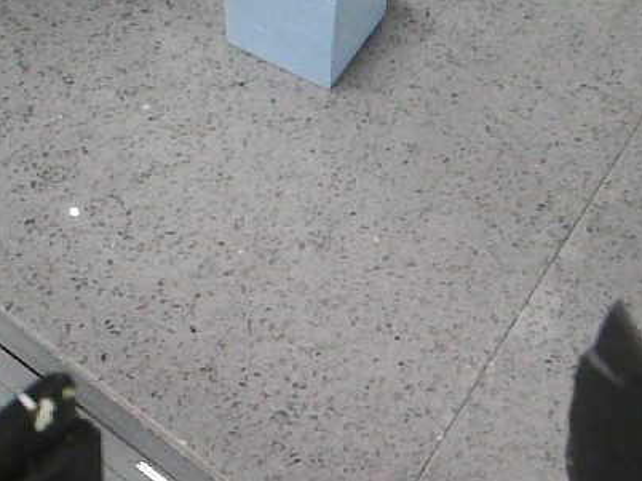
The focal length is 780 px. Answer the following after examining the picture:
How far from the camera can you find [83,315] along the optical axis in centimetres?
31.3

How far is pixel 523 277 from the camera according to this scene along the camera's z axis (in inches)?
13.12

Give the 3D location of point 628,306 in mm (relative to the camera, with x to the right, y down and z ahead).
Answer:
(127, 27, 330)

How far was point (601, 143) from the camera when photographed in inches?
14.63

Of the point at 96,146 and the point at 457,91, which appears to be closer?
the point at 96,146

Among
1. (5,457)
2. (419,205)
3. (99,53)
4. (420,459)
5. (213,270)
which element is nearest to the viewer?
(5,457)

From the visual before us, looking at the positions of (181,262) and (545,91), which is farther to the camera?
(545,91)

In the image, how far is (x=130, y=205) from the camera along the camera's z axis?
33.9 cm

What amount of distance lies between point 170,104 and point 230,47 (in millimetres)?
46

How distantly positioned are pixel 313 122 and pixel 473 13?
0.370ft

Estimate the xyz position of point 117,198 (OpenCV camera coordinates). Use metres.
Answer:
(-0.088, -0.018, 0.340)

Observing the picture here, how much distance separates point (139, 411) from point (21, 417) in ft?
0.670

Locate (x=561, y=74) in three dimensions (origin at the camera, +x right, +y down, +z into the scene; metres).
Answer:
(0.120, -0.083, 0.392)

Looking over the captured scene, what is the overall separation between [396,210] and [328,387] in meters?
0.087

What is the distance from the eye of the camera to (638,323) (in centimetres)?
32.6

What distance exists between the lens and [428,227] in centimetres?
34.3

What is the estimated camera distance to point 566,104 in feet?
1.254

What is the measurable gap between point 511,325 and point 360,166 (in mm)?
96

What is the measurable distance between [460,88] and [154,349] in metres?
0.193

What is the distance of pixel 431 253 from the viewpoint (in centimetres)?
33.6

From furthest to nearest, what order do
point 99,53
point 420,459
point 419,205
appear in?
point 99,53, point 419,205, point 420,459

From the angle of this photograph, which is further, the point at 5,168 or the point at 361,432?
the point at 5,168

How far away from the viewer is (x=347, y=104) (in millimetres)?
374
